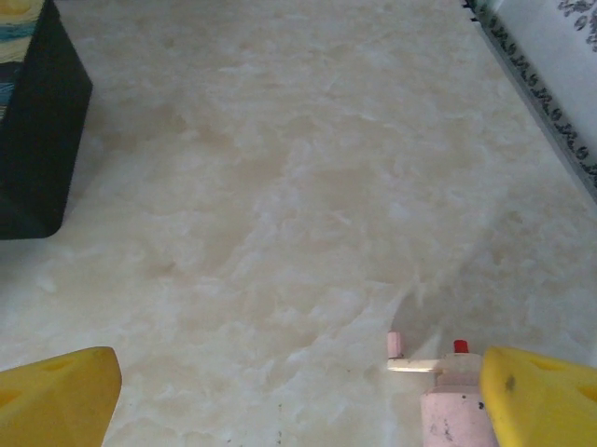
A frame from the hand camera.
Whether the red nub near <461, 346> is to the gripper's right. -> yes
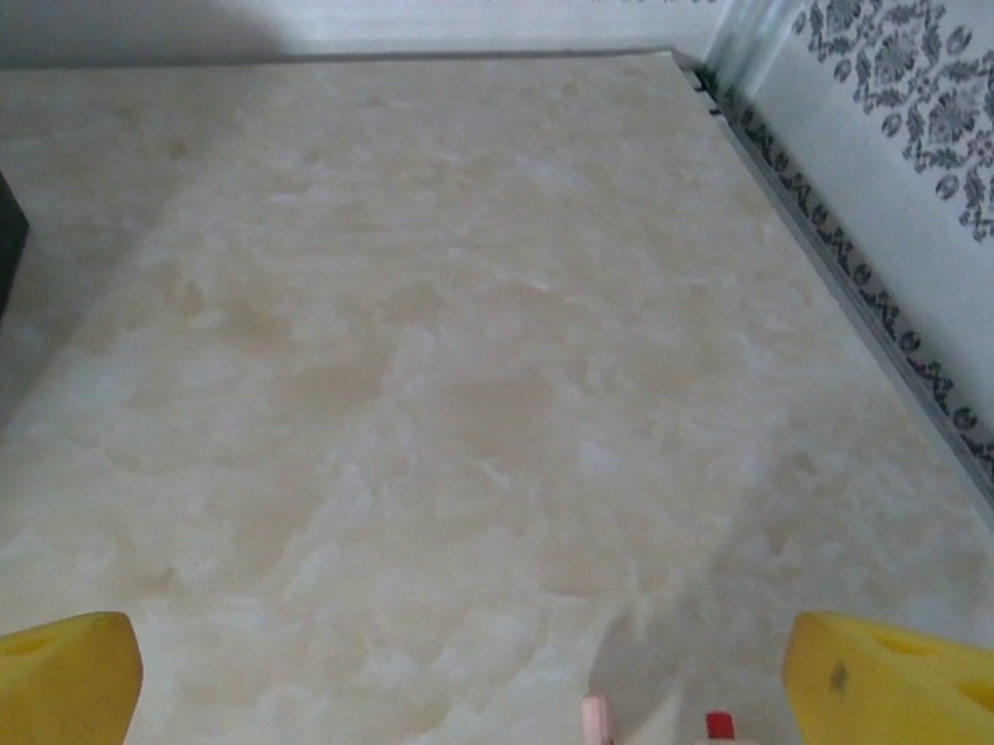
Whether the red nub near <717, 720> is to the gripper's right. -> yes
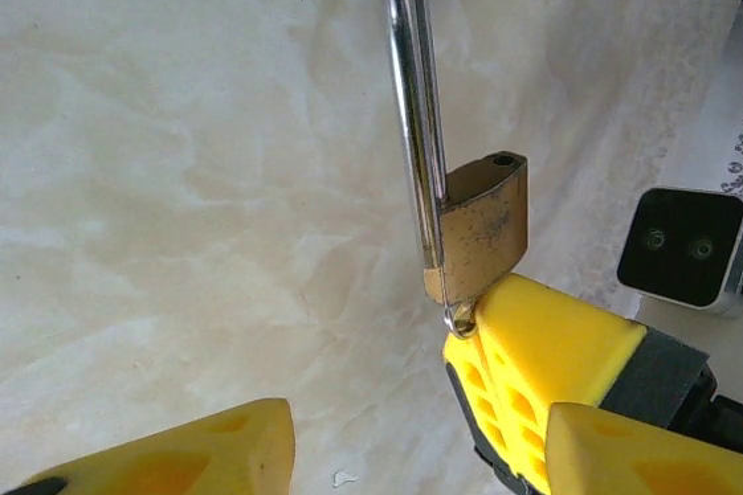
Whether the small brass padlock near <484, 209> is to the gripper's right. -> yes
